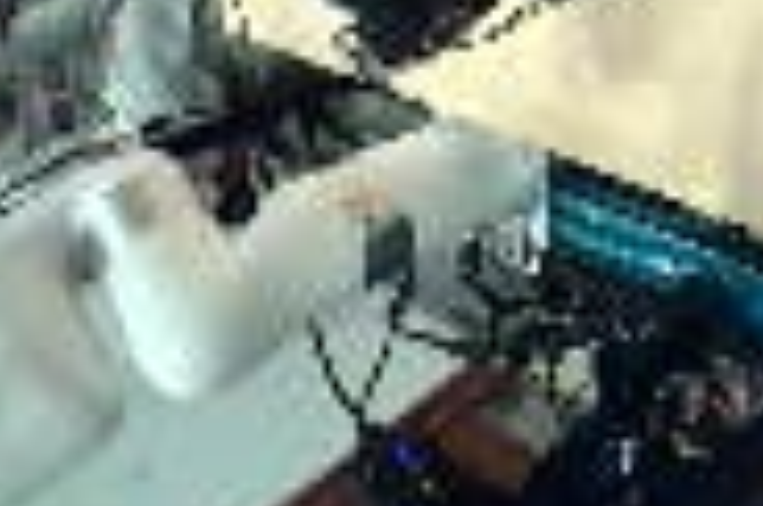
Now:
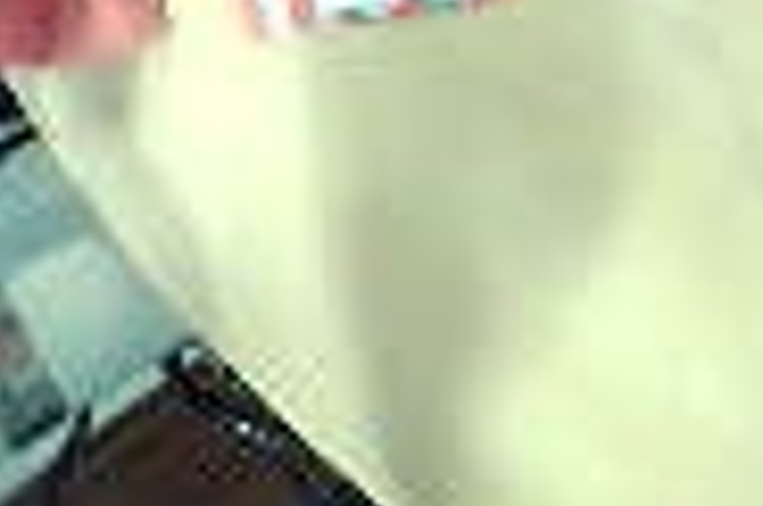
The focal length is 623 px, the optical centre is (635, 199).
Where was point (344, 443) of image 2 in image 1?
[694, 150]
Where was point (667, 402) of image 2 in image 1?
out of view
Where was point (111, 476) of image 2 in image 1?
out of view
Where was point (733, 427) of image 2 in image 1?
out of view
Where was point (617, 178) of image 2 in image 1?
out of view
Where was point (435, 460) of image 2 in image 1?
out of view
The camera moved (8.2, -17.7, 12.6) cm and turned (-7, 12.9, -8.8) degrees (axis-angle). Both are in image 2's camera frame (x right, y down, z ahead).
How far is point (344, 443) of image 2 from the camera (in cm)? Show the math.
In image 1: (694, 150)
Lens distortion: too large to triangulate
Depth by eye ≈ 23.6 cm
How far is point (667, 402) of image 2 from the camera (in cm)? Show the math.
In image 1: out of view, so can't triangulate
Depth by eye ≈ 13.2 cm
